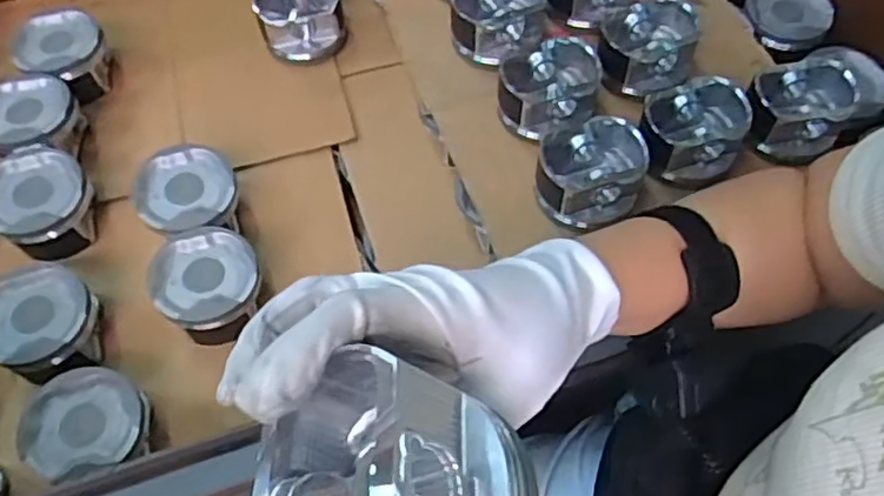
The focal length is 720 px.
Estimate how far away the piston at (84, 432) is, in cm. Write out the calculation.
Edges: (17, 426), (151, 426)
Physical size ~ 10.7 cm
Apparent size = 151 - 17 = 134 px
Depth = focal length * physical size / apparent size = 720 * 10.7 / 134 = 57.5 cm
